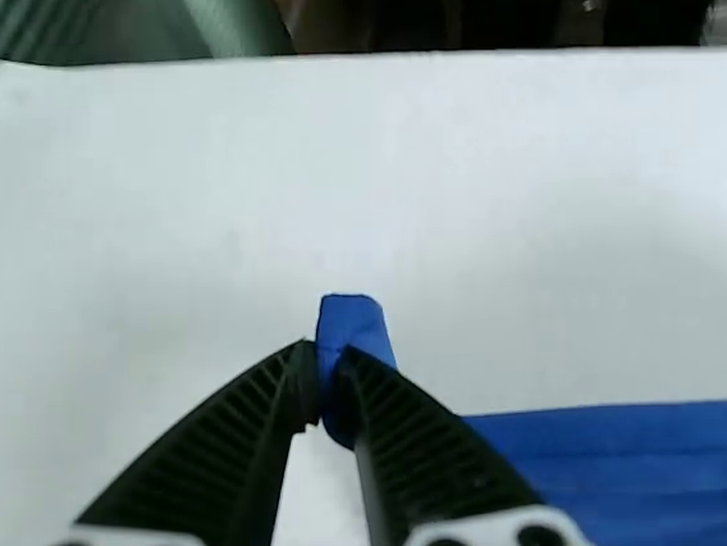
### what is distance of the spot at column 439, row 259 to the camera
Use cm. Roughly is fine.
roughly 34 centimetres

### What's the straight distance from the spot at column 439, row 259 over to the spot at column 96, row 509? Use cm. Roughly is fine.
roughly 28 centimetres

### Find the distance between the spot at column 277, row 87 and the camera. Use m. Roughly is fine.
roughly 0.42 metres

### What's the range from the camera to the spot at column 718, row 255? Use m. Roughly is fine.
roughly 0.32 metres

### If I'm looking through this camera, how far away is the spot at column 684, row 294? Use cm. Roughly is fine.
roughly 31 centimetres

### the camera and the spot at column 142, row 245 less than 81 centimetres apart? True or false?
true

